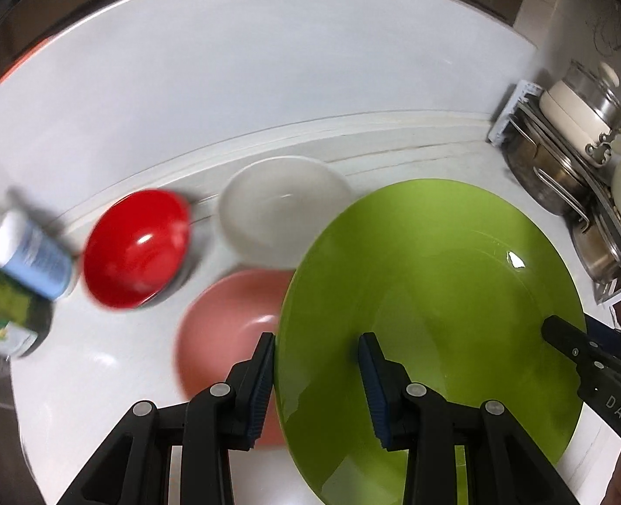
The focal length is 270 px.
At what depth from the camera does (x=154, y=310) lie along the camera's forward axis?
23.1 cm

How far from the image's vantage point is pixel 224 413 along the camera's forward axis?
6.9 cm

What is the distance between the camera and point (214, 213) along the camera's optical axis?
23.5 centimetres

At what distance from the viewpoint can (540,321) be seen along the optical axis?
122mm

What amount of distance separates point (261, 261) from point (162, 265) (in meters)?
0.103

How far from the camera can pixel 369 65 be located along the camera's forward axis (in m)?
0.246

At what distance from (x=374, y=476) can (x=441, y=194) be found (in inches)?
6.54

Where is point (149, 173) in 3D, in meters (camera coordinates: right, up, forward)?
(-0.180, 0.092, 0.251)

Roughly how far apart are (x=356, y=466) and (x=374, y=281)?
0.094 metres

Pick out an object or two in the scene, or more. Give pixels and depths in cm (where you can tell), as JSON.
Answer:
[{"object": "white bowl", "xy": [278, 220], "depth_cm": 28.5}, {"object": "pink dish", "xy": [230, 324], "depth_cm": 21.3}, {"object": "spray bottle", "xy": [29, 255]}, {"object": "large green plate", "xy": [430, 303], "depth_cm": 14.0}, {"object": "red bowl", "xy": [138, 250], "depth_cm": 24.2}]

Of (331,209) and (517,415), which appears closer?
(517,415)

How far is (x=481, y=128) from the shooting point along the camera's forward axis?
0.385 m

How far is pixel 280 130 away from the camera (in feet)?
0.939

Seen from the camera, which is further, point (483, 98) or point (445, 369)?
point (483, 98)

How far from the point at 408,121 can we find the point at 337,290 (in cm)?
32.4

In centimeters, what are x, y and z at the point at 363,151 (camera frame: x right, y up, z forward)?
(7.3, 14.0, 34.7)

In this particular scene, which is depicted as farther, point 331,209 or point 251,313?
point 331,209

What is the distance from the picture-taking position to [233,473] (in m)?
0.162
